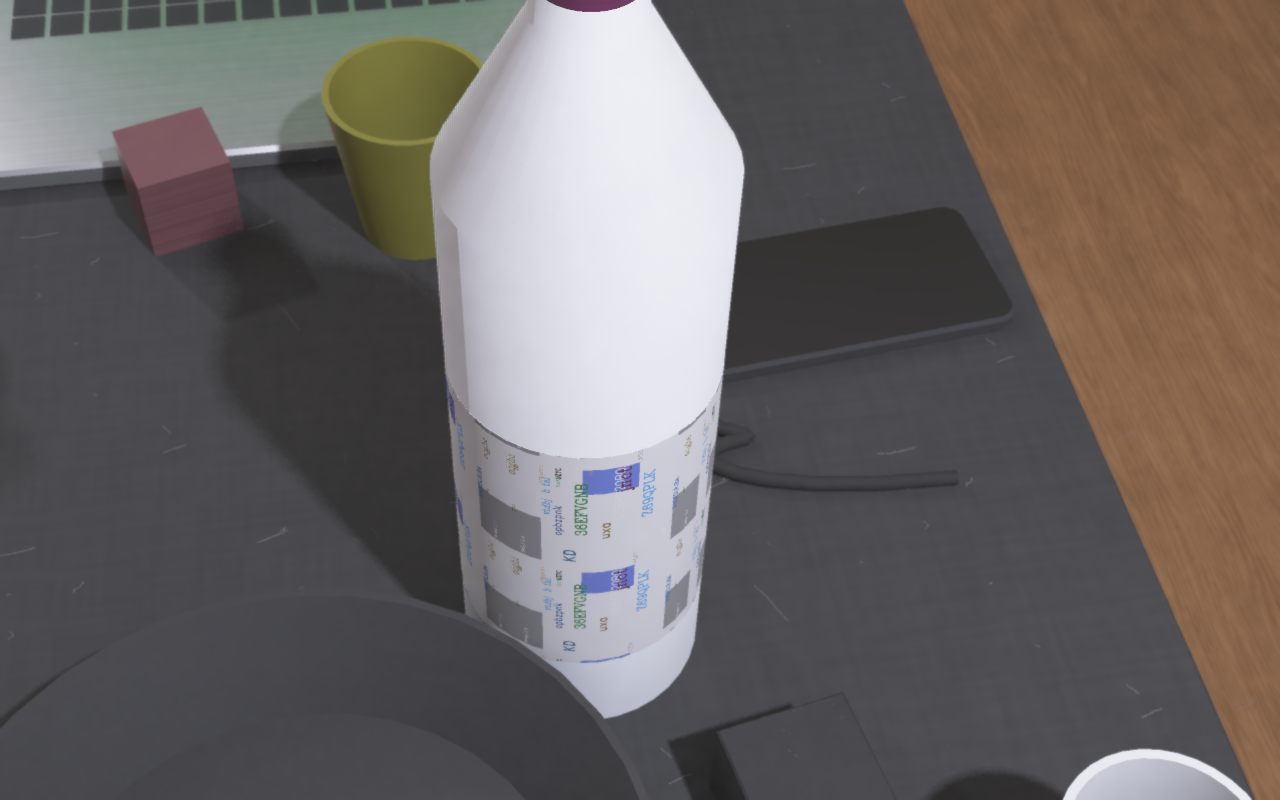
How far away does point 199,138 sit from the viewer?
76.2 centimetres

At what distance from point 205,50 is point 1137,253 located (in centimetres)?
108.2

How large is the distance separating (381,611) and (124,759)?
10.2cm

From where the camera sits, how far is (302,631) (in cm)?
60.7

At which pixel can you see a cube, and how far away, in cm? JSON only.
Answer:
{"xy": [178, 181], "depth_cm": 74.7}

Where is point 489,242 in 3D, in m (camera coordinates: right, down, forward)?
(-0.040, -0.042, 0.452)

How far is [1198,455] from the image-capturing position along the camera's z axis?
1.505 m

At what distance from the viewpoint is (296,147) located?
0.807m

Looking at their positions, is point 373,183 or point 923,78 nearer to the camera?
point 373,183

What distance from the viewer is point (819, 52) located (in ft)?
2.901

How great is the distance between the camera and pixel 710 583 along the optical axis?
66.6 centimetres

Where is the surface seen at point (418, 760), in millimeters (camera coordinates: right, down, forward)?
(-79, 129, 607)

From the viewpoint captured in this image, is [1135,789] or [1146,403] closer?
[1135,789]

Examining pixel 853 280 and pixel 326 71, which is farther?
pixel 326 71

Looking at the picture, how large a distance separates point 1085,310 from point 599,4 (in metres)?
1.275

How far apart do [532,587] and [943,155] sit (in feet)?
1.232

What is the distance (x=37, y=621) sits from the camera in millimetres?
644

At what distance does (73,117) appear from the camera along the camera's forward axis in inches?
32.03
